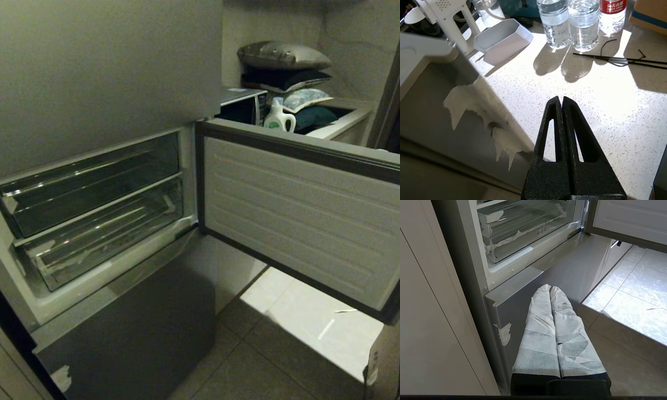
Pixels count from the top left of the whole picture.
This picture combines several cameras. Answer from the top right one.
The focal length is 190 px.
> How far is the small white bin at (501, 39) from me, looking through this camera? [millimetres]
557 millimetres
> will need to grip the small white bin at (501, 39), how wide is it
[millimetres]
134 millimetres
